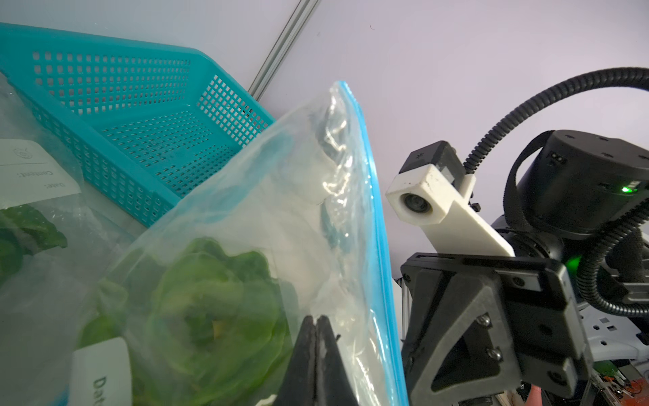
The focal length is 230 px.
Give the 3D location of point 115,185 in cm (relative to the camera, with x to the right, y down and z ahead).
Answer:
(-22.1, -1.5, 24.4)

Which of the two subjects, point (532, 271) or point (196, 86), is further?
point (196, 86)

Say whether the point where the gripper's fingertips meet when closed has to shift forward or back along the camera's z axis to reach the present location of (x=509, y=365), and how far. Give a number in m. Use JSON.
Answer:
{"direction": "forward", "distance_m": 0.021}

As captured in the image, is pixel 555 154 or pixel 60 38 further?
pixel 60 38

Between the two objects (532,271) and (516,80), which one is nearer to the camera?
(532,271)

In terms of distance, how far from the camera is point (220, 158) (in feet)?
1.550

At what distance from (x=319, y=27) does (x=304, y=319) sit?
69.8cm

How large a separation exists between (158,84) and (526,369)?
565mm

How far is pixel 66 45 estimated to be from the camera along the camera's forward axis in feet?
0.855

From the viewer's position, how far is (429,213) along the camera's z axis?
106mm

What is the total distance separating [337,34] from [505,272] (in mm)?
653

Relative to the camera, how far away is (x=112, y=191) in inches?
9.99

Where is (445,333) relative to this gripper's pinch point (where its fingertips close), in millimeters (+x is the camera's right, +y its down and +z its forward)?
(60, 9, 14)

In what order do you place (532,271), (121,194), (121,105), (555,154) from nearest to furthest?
(532,271)
(555,154)
(121,194)
(121,105)

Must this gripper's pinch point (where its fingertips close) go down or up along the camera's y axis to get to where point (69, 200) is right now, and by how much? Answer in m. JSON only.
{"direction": "up", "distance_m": 0.050}

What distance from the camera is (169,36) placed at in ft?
1.309

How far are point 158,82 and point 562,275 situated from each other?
54.9cm

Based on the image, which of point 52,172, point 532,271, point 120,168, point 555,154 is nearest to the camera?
point 532,271

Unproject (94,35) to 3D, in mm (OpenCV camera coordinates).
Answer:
(-289, -199, 291)

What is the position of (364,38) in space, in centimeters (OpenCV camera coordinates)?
(11.4, -38.7, 57.9)

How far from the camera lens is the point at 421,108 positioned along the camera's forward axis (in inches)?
23.28

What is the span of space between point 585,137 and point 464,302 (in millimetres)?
135

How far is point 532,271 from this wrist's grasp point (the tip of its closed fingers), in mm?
101

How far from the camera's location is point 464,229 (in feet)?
0.386

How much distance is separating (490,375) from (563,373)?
0.028 m

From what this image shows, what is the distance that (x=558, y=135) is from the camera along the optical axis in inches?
5.71

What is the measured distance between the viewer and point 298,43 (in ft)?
2.062
